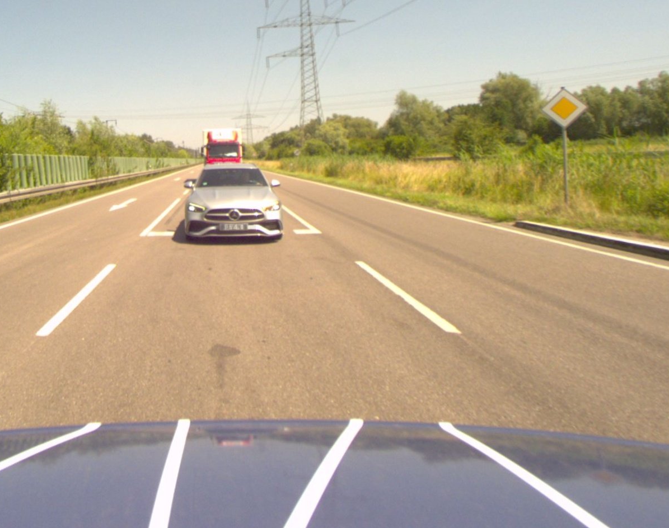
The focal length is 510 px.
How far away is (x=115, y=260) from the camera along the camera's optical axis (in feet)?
26.4

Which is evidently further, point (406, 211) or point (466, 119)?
point (466, 119)

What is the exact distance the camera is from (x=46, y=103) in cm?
2563

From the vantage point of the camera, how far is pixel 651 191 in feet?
45.1

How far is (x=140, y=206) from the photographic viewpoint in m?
17.2

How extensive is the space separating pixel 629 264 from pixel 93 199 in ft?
60.4

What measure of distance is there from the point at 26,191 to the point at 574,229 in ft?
50.4

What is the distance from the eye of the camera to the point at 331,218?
14.1 m

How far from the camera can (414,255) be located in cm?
914

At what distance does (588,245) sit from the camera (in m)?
10.1

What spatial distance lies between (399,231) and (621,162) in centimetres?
590

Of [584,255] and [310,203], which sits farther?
[310,203]

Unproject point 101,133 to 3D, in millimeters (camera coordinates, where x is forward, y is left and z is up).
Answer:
(36693, 18496, 9990)

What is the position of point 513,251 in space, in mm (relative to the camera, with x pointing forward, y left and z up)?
(9871, -2762, 296)

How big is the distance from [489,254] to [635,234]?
2387 mm

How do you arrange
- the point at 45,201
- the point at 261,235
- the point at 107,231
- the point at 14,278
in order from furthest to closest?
the point at 45,201 > the point at 107,231 > the point at 261,235 > the point at 14,278

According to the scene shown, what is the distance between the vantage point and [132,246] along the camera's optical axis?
9.27 meters

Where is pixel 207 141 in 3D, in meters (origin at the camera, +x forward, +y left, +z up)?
(32.65, 8.49, 8.02)

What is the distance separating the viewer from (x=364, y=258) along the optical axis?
28.9ft

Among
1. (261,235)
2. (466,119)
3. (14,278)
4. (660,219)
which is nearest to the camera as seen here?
(14,278)

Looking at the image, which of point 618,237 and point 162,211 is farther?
point 162,211

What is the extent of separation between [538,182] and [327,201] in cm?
631

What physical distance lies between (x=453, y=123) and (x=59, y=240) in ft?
109
